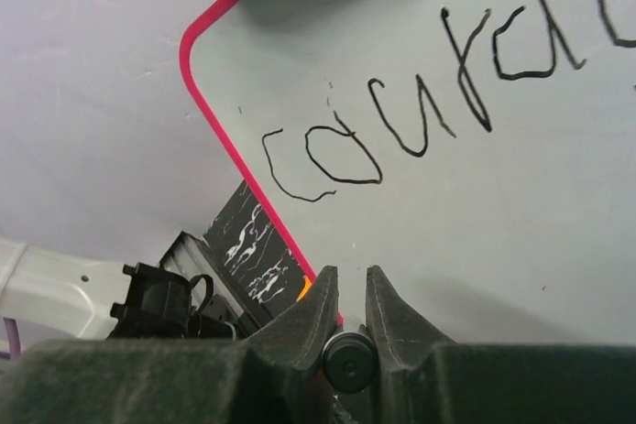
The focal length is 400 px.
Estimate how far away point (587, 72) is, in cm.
15.2
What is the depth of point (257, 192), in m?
0.226
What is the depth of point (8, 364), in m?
0.572
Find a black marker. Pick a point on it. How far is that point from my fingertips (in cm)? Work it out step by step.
Where the fingertips would meet: at (336, 271), depth ≈ 14.9 cm
Black marker: at (349, 361), depth ≈ 8.8 cm
Ahead = object depth - fingertip depth = 8.8 - 14.9 = -6.1 cm
Right of the fingertips ≈ 0.6 cm
Down from the fingertips ≈ 1.3 cm
Distance = √(ahead² + right² + down²) = √((-6.1)² + 0.6² + 1.3²) = 6.3 cm
